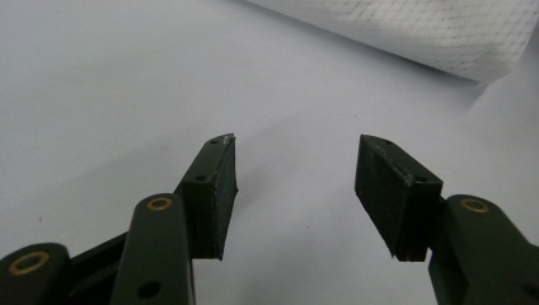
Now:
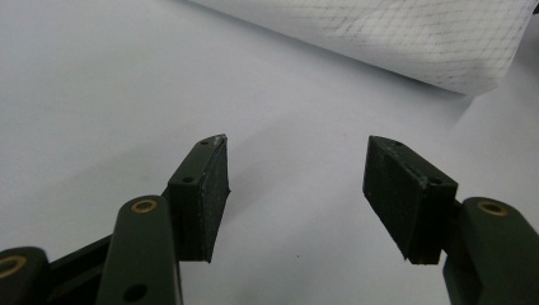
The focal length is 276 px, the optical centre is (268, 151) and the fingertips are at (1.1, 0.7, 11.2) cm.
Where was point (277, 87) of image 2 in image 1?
[288, 80]
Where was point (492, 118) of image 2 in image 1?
[505, 106]
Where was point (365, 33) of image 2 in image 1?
[378, 18]
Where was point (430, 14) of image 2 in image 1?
out of view
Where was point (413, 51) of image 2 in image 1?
[425, 36]
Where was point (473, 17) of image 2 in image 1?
[487, 1]
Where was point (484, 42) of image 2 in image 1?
[498, 26]
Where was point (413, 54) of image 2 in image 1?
[425, 38]
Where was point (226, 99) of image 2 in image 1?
[236, 97]
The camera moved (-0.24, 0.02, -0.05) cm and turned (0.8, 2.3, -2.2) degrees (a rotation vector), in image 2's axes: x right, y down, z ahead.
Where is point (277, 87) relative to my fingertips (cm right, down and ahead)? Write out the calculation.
Match in image 1: (288, 80)
Lens distortion: small
Without the rotation = (288, 80) rotated by (-0.8, -2.3, 2.2) degrees = (279, 85)
Disparity in x = 279 - 277 = 2 px, too small to triangulate
Estimated depth ≈ 16.4 cm
Right of the camera = (x - centre x) × depth / focal length = (277 - 268) × 16.4 / 276 = 0.5 cm
Down from the camera = (y - centre y) × depth / focal length = (87 - 151) × 16.4 / 276 = -3.8 cm
From the fingertips = (right, down, depth) - fingertips = (0.5, -3.8, 16.4) - (1.1, 0.7, 11.2) = (-0.6, -4.5, 5.2) cm
Between the fingers? no
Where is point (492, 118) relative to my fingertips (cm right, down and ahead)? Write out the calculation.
Match in image 1: (505, 106)
Lens distortion: small
Without the rotation = (505, 106) rotated by (-0.8, -2.3, 2.2) degrees = (487, 120)
Disparity in x = 487 - 492 = -5 px, too small to triangulate
Estimated depth ≈ 20.4 cm
Right of the camera ≈ 16.8 cm
Down from the camera ≈ -2.5 cm
From the fingertips = (right, down, depth) - fingertips = (16.8, -2.5, 20.4) - (1.1, 0.7, 11.2) = (15.7, -3.2, 9.2) cm
Between the fingers? no
